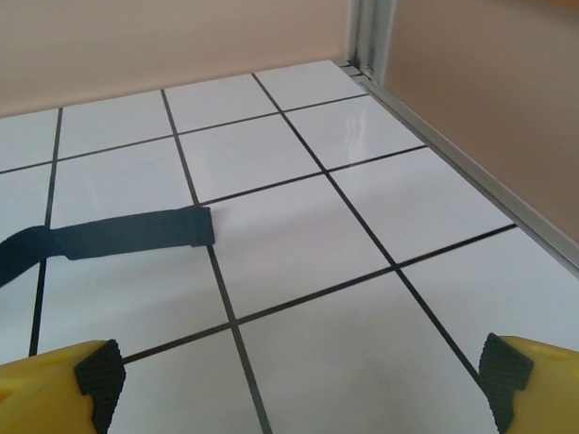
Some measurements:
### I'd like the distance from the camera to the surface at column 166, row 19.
Around 392 mm.

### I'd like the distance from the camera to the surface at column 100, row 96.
Around 411 mm.

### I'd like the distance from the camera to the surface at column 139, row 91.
Around 424 mm.

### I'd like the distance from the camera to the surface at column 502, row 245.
Around 233 mm.

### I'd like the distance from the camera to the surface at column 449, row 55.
Around 360 mm.

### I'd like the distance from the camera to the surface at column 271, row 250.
Around 235 mm.

